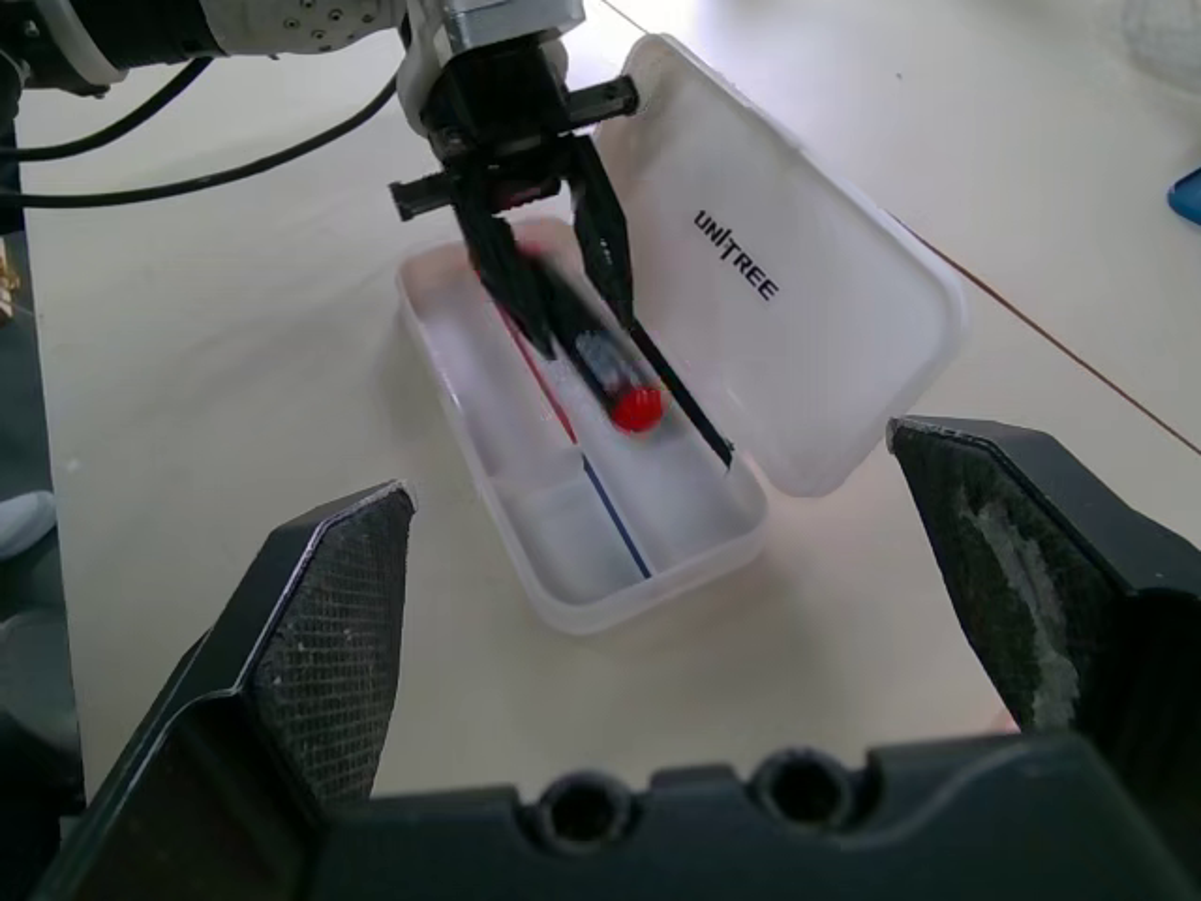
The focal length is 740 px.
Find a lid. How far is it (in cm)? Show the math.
Location: (802, 314)
Endpoints: (663, 352), (822, 169)
Span in the image = √((822 - 663)² + (352 - 169)²) = 242 px
Real span ≈ 8.8 cm
Distance from the camera = focal length × real span / span in the image = 740 × 8.8 / 242 = 26.9 cm
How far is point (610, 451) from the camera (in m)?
0.291
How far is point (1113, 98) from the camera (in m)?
0.462
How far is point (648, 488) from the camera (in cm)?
28.1
